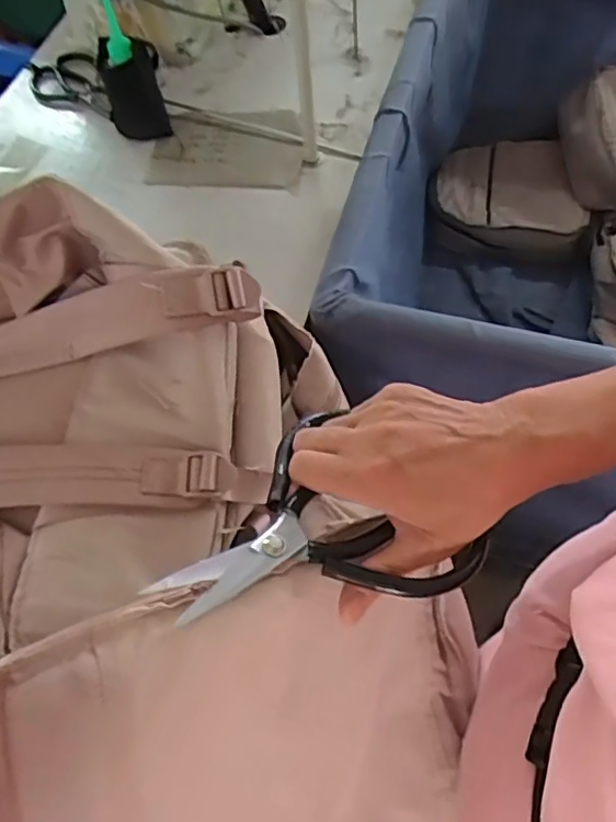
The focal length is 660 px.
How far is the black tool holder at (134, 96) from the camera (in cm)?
84.4
